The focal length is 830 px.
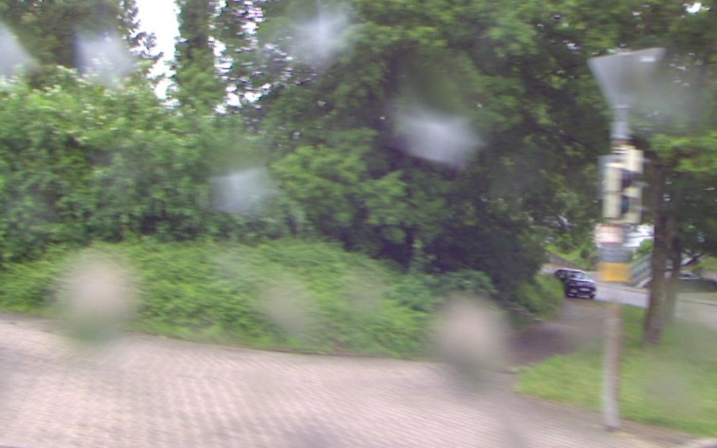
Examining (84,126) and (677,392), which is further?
(84,126)

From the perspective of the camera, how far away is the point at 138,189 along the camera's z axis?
1415cm

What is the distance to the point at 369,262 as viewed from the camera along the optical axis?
16419 mm

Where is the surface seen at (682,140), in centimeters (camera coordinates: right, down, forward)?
(611, -151, 1571)

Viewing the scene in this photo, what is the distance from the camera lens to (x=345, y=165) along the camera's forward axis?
1665 centimetres

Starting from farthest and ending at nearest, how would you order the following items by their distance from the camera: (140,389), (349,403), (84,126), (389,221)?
(389,221), (84,126), (349,403), (140,389)

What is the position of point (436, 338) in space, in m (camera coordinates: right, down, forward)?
(1.52, 2.14, 15.99)

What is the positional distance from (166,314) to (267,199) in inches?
157

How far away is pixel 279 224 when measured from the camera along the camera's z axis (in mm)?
15035

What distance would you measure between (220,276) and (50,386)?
5.30 metres

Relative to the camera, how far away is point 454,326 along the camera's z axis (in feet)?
56.4

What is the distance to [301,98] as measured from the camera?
1773 centimetres

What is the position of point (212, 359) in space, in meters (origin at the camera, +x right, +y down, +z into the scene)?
(-1.91, 1.70, 10.81)

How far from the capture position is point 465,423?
8.62 metres

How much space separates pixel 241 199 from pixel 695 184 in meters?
9.95

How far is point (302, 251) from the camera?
1487 cm

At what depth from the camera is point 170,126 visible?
52.3 ft

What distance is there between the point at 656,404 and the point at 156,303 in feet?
23.6

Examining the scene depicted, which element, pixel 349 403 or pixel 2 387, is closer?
pixel 2 387

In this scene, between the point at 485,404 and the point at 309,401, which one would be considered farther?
the point at 485,404

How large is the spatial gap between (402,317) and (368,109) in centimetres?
683

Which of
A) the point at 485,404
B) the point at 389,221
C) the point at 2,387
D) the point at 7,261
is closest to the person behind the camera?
the point at 2,387

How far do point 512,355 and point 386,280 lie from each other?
291 centimetres
